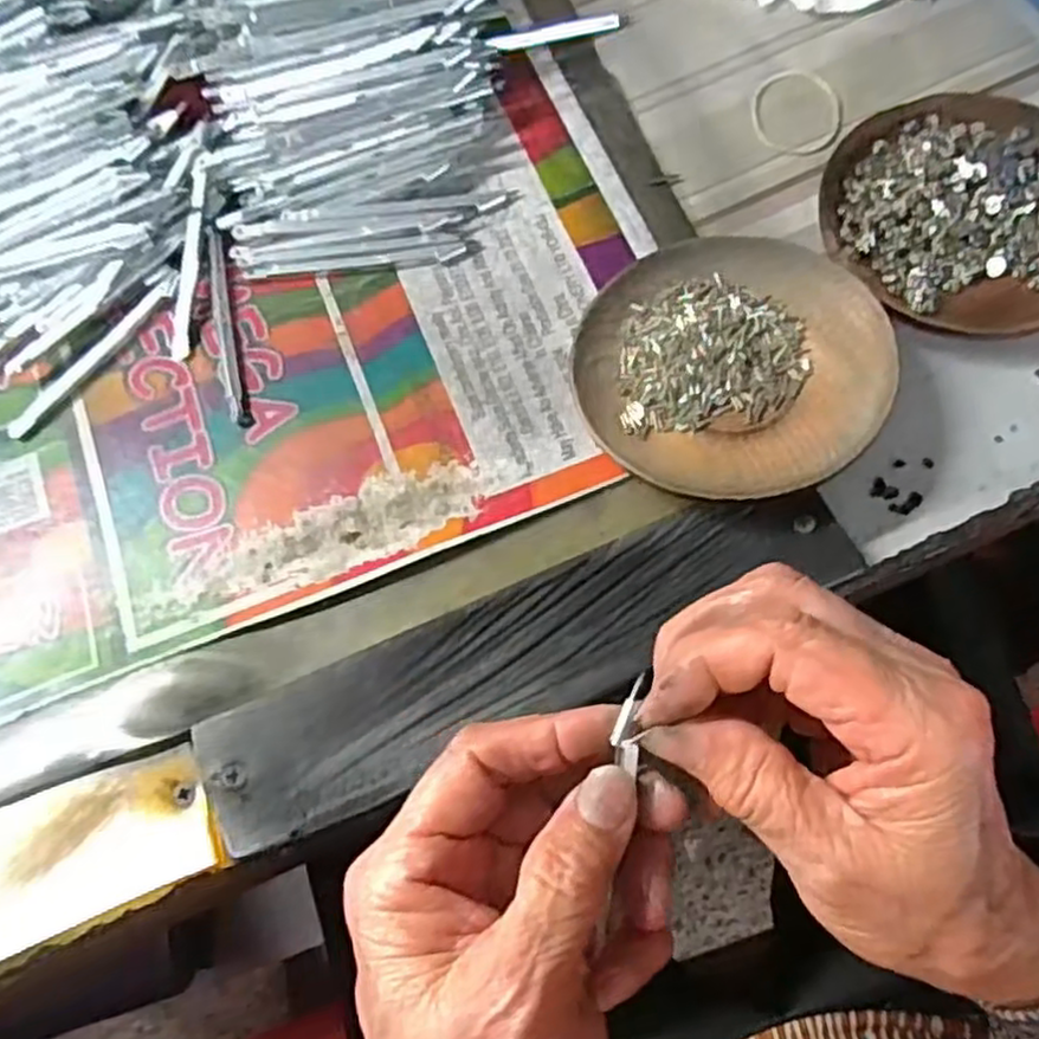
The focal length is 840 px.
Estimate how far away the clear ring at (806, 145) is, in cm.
36.7
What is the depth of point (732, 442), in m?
0.299
